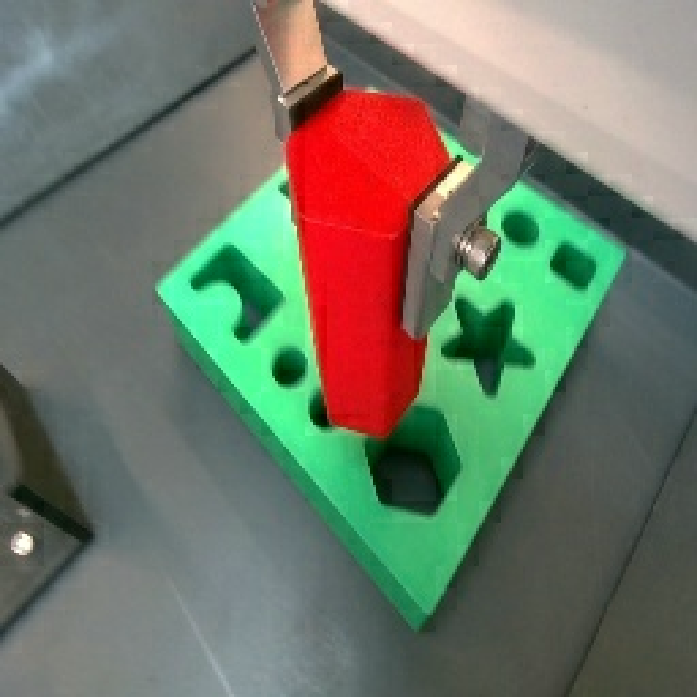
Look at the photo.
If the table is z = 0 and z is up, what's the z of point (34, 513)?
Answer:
44 millimetres
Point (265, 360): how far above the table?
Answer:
50 millimetres
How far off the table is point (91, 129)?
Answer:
17 millimetres
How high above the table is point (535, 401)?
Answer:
49 millimetres
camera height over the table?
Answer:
270 millimetres
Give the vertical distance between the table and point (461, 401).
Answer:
50 millimetres
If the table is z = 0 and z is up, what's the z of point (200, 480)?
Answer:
0 millimetres
